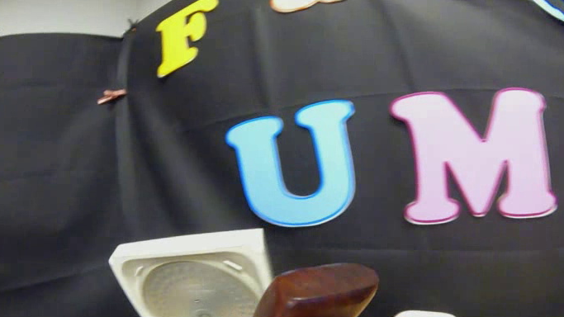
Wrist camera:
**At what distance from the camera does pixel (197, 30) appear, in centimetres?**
About 75 cm from the camera.

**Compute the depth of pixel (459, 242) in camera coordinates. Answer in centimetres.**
44 cm, roughly.

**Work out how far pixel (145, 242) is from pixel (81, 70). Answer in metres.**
Close to 1.03 m.

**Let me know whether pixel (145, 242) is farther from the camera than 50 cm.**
Nope.

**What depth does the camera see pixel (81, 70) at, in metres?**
Somewhere near 0.84 m.

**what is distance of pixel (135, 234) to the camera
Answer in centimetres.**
About 87 cm.

